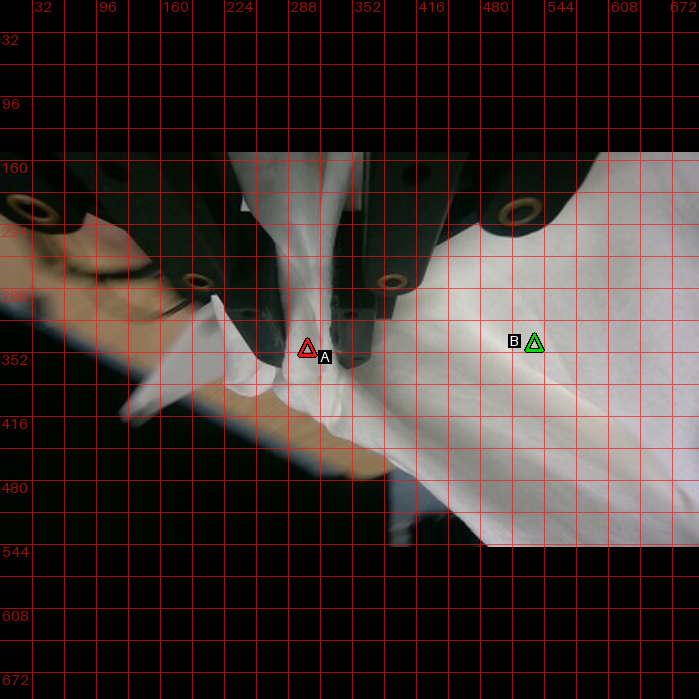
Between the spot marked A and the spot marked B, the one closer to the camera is the spot marked A.
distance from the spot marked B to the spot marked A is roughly 12 centimeters
